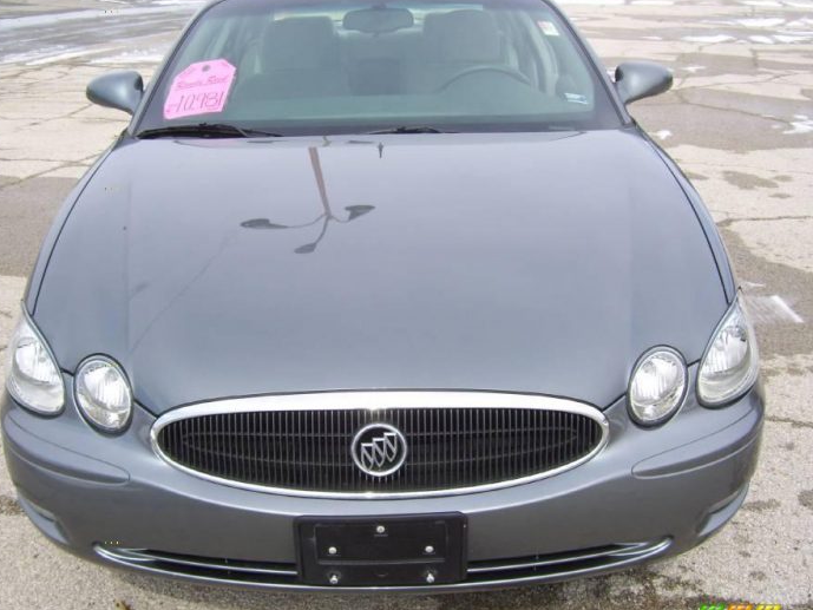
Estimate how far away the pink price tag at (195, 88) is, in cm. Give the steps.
Edge pixels: (168, 90), (230, 89)
Actual span ≈ 21.7 cm
Span in the image = √((230 - 168)² + (90 - 89)²) = 62 px
Focal length ≈ 920 px
Distance from the camera = focal length · actual span / span in the image = 920 · 21.7 / 62 = 322.0 cm
